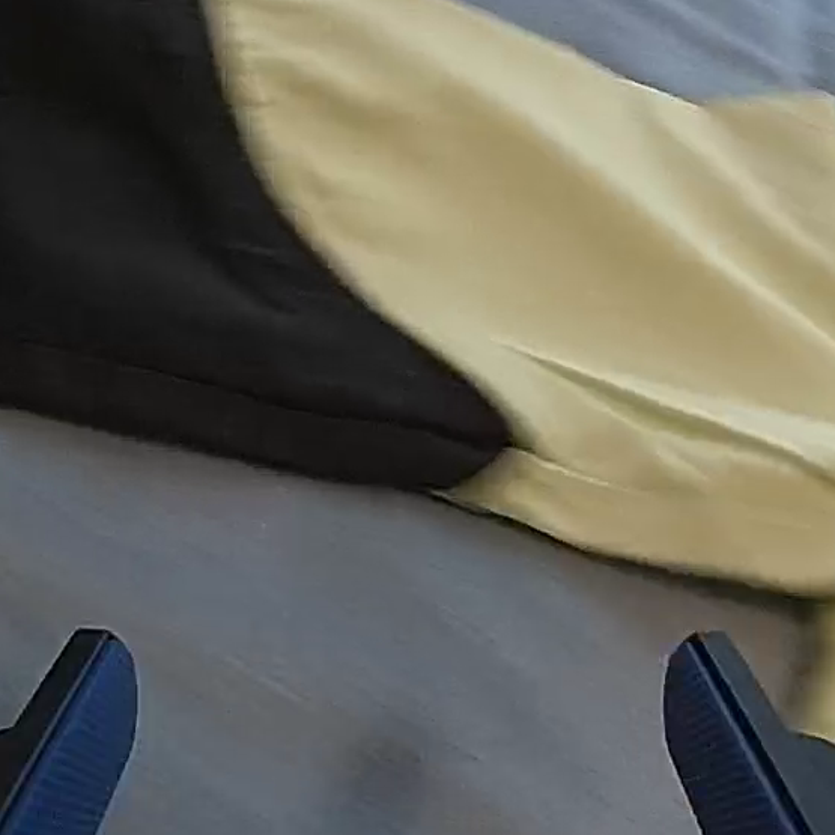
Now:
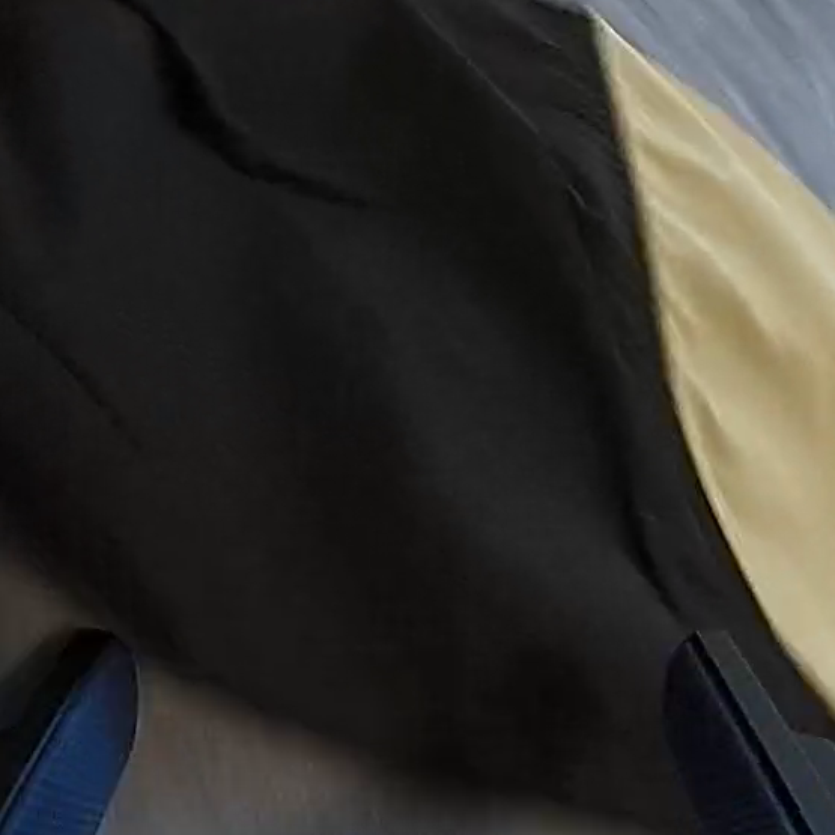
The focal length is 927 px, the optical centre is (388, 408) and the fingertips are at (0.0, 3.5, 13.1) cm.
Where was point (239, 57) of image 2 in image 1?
out of view
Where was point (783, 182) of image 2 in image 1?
out of view
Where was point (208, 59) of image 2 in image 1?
out of view
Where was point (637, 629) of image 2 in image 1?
[255, 326]
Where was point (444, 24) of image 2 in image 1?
out of view
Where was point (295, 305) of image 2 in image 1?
out of view
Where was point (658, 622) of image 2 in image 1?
[271, 319]
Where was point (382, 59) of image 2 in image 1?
[2, 2]
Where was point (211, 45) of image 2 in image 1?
out of view
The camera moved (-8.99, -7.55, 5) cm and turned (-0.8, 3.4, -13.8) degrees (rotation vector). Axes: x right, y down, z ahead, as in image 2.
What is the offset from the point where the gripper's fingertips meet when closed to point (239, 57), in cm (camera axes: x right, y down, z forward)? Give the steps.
Same point in image 1: out of view, so can't triangulate
Depth ~ 15.1 cm
Right of the camera ~ -2.6 cm
Down from the camera ~ -6.1 cm
Offset = (right, down, depth) - fingertips = (-2.6, -6.1, 15.1) - (0.0, 3.5, 13.1) = (-2.6, -9.6, 2.0) cm
Between the fingers? no
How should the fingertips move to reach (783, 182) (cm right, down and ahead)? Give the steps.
Same point in image 1: out of view, so can't triangulate
Depth ~ 25.2 cm
Right of the camera ~ 11.7 cm
Down from the camera ~ -6.7 cm
Offset = (right, down, depth) - fingertips = (11.7, -6.7, 25.2) - (0.0, 3.5, 13.1) = (11.7, -10.2, 12.1) cm
Between the fingers? no
